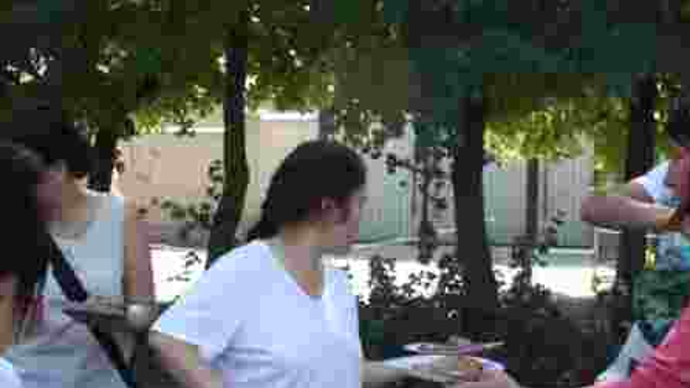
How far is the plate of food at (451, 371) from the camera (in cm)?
320.5
